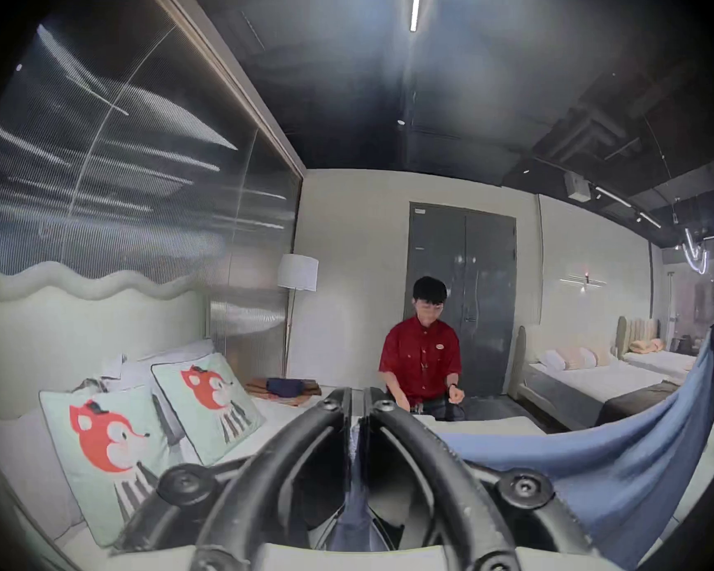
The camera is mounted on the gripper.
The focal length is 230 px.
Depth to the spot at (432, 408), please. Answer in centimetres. 120.7 cm
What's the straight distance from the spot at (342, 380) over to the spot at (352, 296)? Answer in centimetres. 99.8 cm
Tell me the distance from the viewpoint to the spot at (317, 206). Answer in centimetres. 284.3 cm
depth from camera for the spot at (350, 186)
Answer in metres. 2.821 m
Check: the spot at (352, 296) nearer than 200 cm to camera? No
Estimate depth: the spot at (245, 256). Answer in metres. 1.787 m
